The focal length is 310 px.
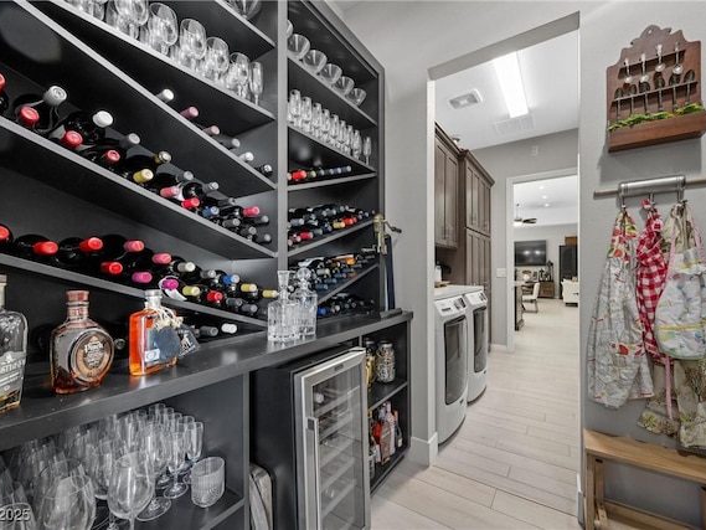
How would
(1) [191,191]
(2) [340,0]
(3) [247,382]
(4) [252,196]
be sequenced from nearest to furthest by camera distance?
1. (3) [247,382]
2. (1) [191,191]
3. (4) [252,196]
4. (2) [340,0]

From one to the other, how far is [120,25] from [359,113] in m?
1.27

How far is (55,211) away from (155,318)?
0.56 meters

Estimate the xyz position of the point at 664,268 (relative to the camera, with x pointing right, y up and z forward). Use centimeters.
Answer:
(145, -2, 141)

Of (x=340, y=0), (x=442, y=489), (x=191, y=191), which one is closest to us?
(x=191, y=191)

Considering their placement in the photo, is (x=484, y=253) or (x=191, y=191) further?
(x=484, y=253)

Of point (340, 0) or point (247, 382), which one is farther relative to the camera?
point (340, 0)

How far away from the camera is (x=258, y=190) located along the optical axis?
1.49 m

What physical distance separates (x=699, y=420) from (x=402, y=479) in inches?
59.1

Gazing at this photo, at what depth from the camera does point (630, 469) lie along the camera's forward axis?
5.02 ft

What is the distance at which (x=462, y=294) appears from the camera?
2749 millimetres

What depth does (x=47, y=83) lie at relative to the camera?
104 centimetres

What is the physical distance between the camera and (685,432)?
1356 millimetres

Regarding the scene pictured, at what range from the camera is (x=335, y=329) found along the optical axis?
153 centimetres

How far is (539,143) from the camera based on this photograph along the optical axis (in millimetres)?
4543

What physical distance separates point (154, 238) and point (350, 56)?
158cm

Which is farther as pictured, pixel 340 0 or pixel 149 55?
pixel 340 0

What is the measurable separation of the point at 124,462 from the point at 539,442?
262 centimetres

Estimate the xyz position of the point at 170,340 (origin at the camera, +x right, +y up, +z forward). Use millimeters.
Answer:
(-548, -228, 938)

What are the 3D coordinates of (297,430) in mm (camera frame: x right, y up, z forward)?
(-194, -578, 1085)

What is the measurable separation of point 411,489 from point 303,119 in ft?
7.29

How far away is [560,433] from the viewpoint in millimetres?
2406

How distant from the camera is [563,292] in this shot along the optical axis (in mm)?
11046
